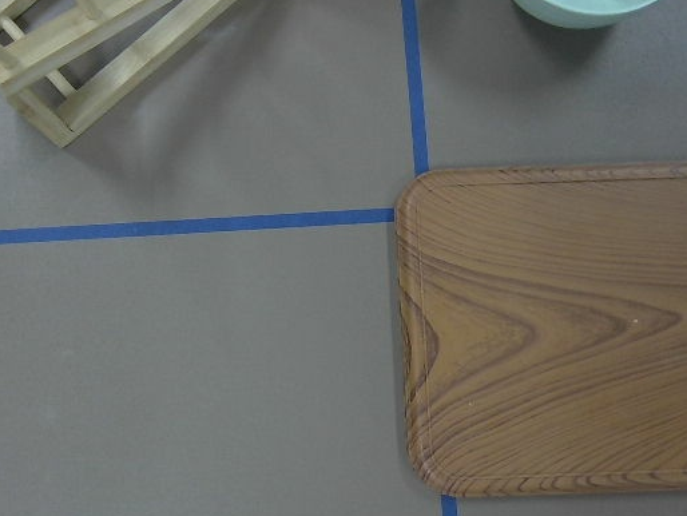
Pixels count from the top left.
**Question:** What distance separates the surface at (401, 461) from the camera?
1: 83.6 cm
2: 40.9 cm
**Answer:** 2: 40.9 cm

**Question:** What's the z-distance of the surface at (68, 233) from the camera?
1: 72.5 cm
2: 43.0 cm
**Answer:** 2: 43.0 cm

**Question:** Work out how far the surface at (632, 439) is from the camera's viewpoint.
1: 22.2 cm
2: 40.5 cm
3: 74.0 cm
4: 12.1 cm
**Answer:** 2: 40.5 cm

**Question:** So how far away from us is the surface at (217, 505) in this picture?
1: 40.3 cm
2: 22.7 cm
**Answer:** 1: 40.3 cm

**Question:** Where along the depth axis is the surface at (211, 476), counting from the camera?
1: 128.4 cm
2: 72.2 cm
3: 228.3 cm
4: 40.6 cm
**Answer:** 4: 40.6 cm

